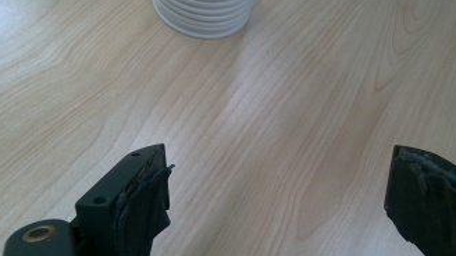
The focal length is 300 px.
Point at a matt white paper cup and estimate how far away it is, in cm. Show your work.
Location: (207, 16)
Opposite edges: (159, 15), (249, 15)
Size in pixels = 249 - 159 = 90 px
Real size ~ 6.2 cm
Distance = focal length * real size / size in pixels = 300 * 6.2 / 90 = 20.7 cm
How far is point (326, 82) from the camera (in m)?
0.22
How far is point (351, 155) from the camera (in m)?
0.20
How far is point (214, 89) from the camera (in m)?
0.20
